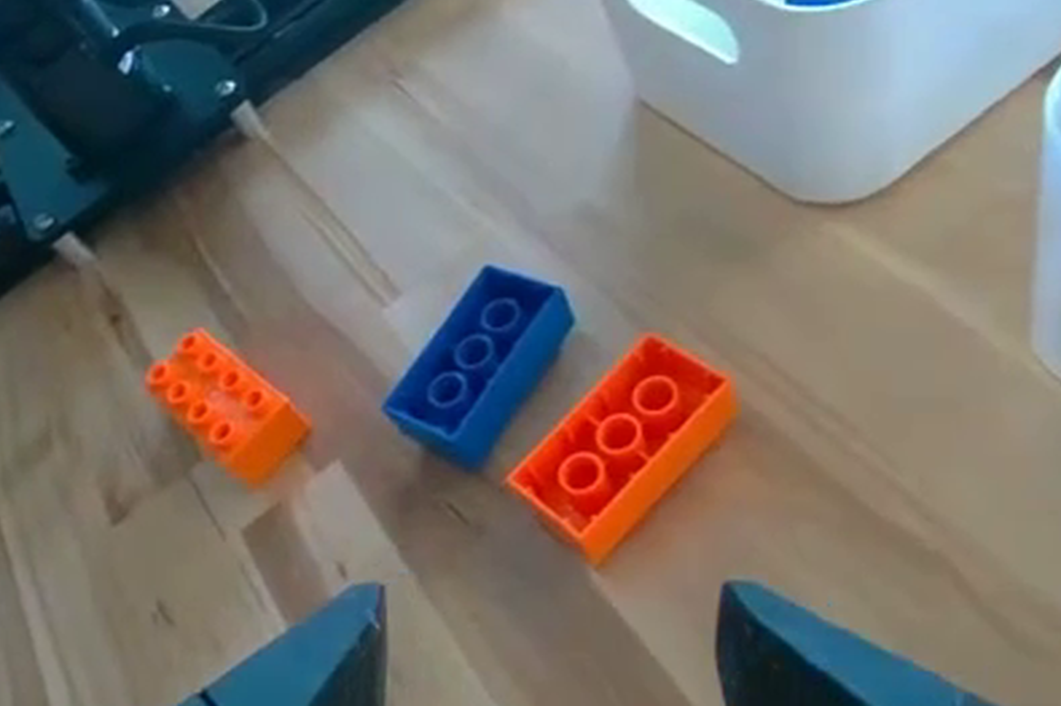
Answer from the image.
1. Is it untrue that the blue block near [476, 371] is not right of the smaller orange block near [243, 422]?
yes
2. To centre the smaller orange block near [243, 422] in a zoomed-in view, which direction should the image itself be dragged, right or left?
right
